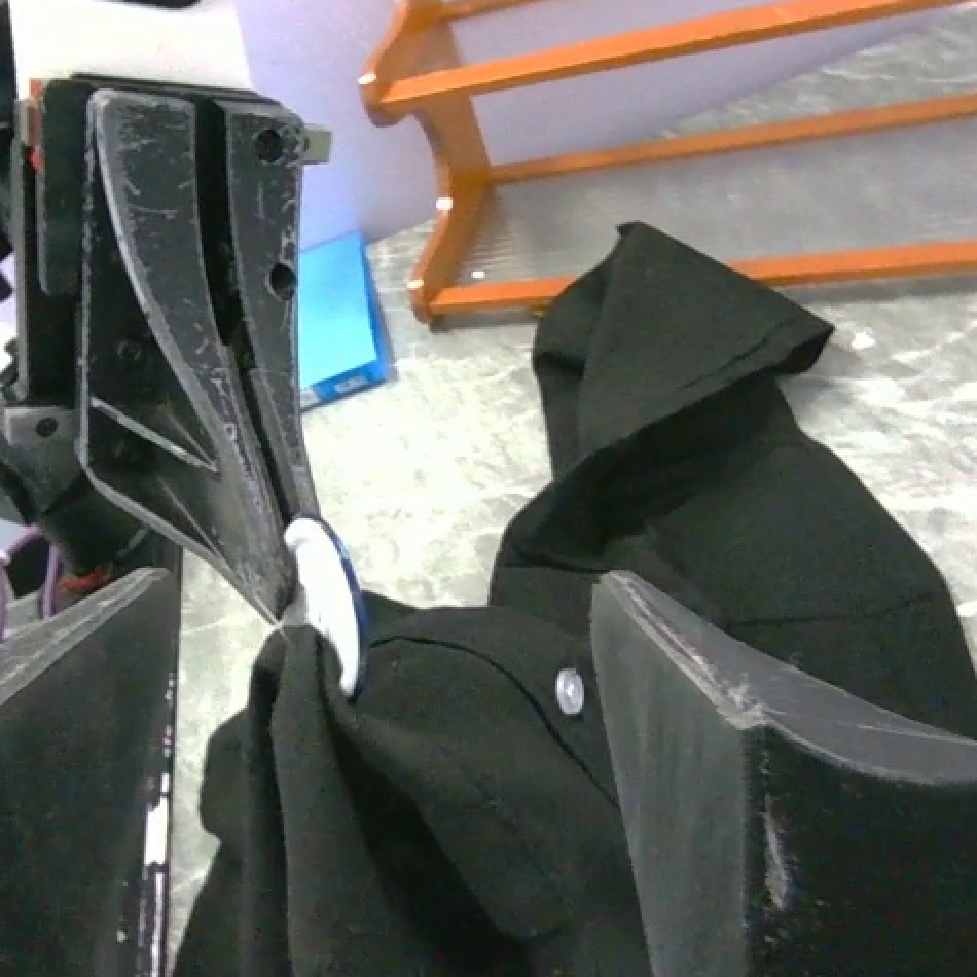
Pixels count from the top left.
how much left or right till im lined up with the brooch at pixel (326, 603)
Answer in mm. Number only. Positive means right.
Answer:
-14
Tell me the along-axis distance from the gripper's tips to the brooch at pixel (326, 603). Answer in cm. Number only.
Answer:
2.0
